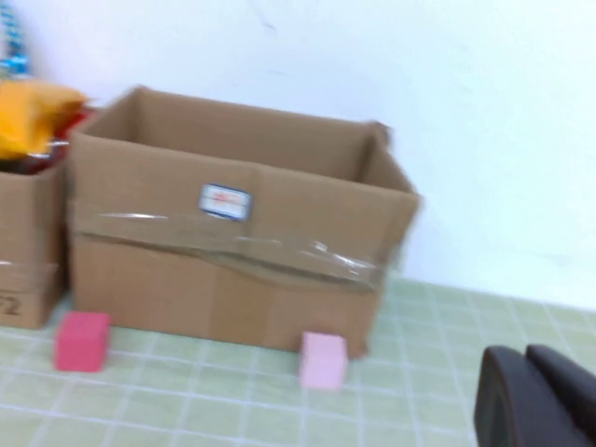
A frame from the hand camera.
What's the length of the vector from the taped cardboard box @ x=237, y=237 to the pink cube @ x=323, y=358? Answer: 134 mm
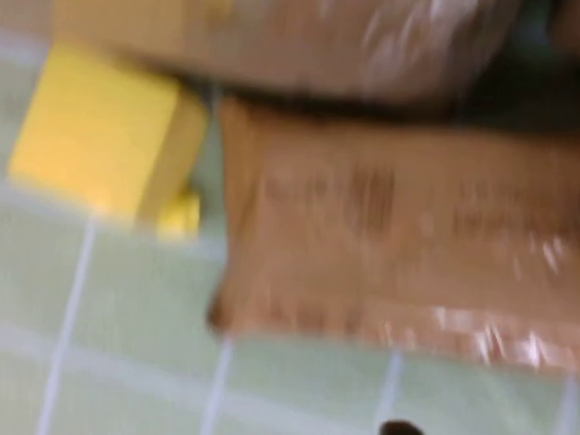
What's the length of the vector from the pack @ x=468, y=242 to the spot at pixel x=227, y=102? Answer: 77 mm
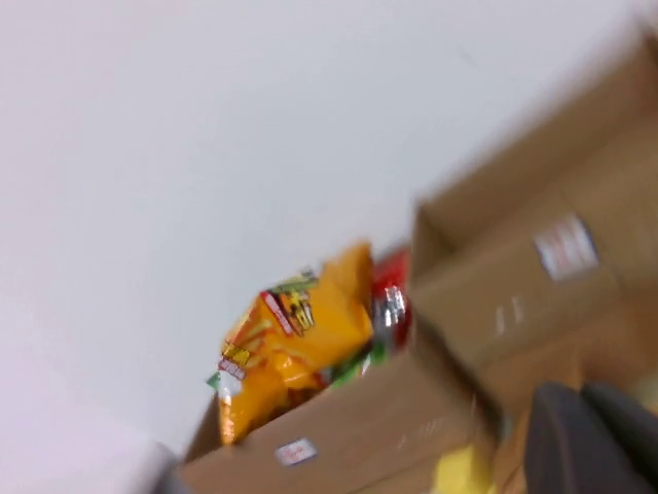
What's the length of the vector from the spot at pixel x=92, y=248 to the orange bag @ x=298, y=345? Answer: 372 mm
